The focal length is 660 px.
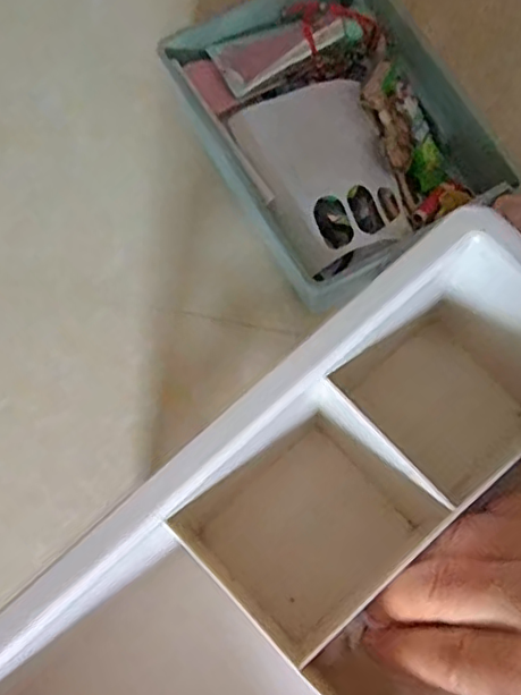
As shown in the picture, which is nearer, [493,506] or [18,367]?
[493,506]

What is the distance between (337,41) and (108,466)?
1.338 feet

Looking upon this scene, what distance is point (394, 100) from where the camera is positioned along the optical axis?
56.9 cm

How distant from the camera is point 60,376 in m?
0.56

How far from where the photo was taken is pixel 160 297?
1.888 ft

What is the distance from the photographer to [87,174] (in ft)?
2.02

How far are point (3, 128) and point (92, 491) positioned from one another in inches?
13.36

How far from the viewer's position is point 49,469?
21.03 inches

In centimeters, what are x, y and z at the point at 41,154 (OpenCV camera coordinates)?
(-19.1, -16.4, 62.7)

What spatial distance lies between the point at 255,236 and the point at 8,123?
0.825 ft

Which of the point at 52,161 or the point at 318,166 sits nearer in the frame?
the point at 318,166

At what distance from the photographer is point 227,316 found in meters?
0.57

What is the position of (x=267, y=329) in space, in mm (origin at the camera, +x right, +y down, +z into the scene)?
(7, -12, 558)

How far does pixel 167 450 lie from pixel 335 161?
26.6 centimetres

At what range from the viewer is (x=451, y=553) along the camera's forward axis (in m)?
0.21

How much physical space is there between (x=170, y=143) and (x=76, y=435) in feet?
0.88

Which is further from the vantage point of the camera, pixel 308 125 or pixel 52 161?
pixel 52 161

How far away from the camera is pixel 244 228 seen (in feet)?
1.90

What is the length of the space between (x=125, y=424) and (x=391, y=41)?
1.306 feet

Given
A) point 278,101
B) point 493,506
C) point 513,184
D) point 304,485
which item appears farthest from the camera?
point 278,101

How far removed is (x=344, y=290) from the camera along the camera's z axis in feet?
1.68

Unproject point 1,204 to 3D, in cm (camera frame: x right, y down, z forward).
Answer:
(-22.2, -11.9, 61.3)

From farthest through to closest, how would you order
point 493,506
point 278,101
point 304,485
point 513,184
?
point 278,101
point 513,184
point 304,485
point 493,506
